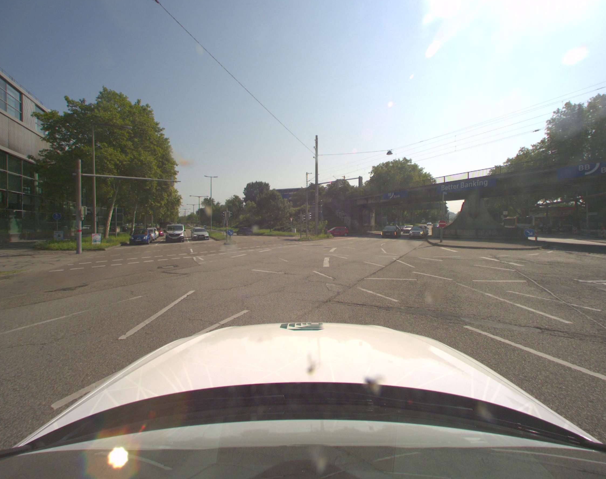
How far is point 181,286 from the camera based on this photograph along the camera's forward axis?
7.34m

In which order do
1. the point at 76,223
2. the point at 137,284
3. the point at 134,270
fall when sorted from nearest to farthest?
the point at 137,284, the point at 134,270, the point at 76,223

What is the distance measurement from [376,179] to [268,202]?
36105mm

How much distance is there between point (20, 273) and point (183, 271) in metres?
6.32

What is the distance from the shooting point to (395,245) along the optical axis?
21646 millimetres

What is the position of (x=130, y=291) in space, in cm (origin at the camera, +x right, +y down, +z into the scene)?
(-469, 137, 711)

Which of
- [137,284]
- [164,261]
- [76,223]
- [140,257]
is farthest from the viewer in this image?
[76,223]

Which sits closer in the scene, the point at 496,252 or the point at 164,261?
the point at 164,261

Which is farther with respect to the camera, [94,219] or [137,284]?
[94,219]

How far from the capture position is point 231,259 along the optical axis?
45.3 feet

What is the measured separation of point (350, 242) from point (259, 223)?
45812 millimetres

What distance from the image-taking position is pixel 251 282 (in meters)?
7.71

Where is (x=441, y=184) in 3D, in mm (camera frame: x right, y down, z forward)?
(17447, -6926, 32942)

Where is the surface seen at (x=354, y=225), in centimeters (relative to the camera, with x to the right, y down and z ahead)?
(950, -258, 4890)

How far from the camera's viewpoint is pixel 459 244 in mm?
19832

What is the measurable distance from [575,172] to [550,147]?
37467mm

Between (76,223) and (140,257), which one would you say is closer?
(140,257)

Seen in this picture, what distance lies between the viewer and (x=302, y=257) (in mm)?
13903

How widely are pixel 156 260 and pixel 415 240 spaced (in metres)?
24.1

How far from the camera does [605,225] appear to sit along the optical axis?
40.1 m

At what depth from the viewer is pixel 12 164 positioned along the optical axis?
3397cm

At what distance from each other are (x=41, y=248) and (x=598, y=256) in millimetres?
35290

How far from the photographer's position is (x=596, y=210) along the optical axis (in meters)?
47.3
